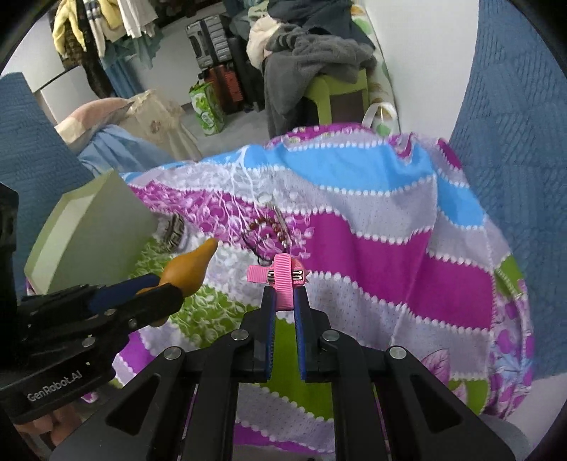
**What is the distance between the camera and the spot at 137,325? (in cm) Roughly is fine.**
9 centimeters

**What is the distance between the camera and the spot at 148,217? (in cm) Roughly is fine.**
26 centimeters

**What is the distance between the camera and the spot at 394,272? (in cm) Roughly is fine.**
18 centimeters

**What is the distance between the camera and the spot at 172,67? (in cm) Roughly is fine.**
147 centimeters

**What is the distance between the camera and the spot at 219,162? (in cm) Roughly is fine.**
32 centimeters

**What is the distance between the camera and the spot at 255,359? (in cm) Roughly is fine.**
7 centimeters

